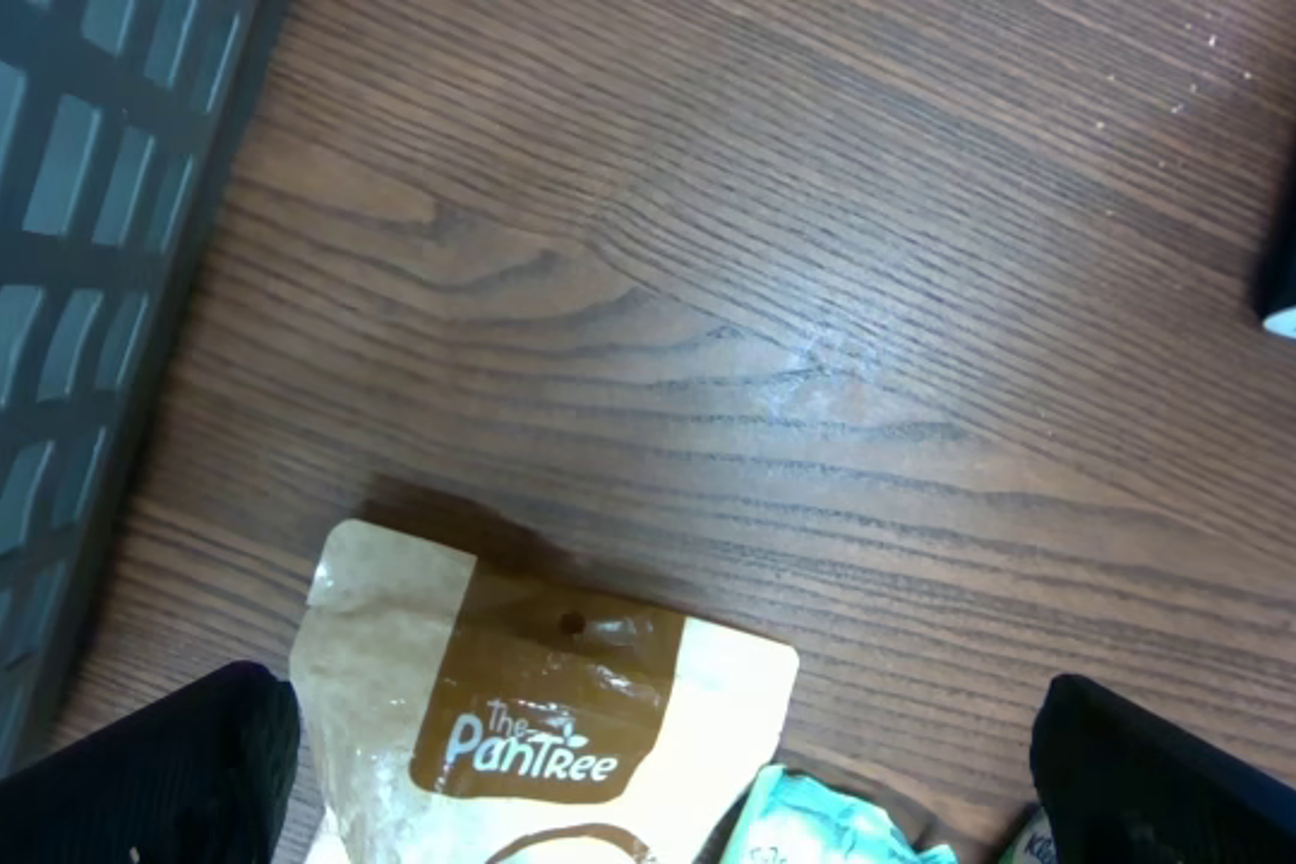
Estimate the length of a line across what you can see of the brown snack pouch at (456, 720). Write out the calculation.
Real size ~ 14.4 cm
Edge pixels: (291, 673), (736, 801)
Size in the image = sqrt((736 - 291)**2 + (801 - 673)**2) = 463 px
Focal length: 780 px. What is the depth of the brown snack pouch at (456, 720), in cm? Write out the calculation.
Distance from the camera = focal length * real size / size in the image = 780 * 14.4 / 463 = 24.3 cm
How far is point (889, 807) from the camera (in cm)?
27.3
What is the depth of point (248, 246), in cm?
24.0
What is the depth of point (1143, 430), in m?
0.264
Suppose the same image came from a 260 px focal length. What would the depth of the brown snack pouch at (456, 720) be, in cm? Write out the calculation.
Distance from the camera = focal length * real size / size in the image = 260 * 14.4 / 463 = 8.1 cm
